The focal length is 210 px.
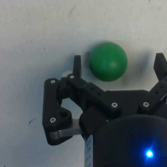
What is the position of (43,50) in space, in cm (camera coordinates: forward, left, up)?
(25.2, 4.6, 3.9)

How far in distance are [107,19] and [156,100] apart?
126 millimetres

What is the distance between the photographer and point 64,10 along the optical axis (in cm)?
22.4

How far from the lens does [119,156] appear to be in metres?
0.100

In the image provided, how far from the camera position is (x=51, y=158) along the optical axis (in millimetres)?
381

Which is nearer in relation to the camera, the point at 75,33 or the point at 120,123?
the point at 120,123

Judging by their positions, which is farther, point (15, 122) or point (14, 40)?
point (15, 122)

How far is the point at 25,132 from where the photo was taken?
336 millimetres

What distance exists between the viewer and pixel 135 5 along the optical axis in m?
0.223

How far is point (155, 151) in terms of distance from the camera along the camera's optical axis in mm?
100

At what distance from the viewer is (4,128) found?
12.98 inches

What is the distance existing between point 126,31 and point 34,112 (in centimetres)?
17.3

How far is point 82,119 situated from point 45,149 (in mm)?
251

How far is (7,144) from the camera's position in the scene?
352 mm

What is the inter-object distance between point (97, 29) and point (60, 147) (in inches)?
8.62

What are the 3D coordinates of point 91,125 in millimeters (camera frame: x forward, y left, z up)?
(132, -5, -27)

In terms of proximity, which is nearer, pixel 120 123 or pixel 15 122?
pixel 120 123

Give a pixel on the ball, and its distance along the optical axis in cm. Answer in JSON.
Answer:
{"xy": [108, 61], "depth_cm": 21.7}
